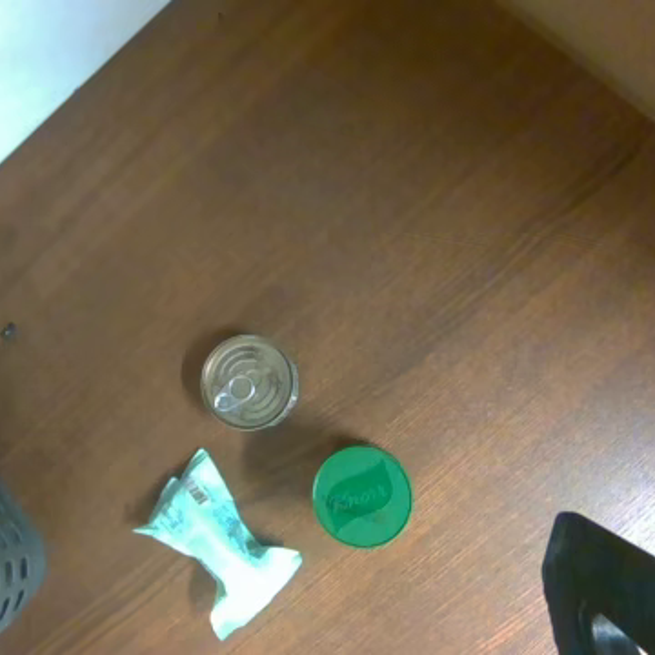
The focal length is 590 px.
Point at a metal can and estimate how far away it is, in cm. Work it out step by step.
Pixel: (248, 370)
Endpoints: (202, 382), (297, 382)
Size in pixels = 297 - 202 = 95 px
Physical size ≈ 7.6 cm
Distance from the camera = focal length * physical size / size in pixels = 590 * 7.6 / 95 = 47.2 cm
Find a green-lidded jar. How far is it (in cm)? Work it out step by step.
Pixel: (361, 492)
Endpoints: (362, 446), (362, 546)
Size in pixels = 546 - 446 = 100 px
Physical size ≈ 6.4 cm
Distance from the camera = focal length * physical size / size in pixels = 590 * 6.4 / 100 = 37.8 cm
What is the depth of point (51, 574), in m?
0.509
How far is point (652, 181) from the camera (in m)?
0.462
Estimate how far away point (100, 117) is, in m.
0.582
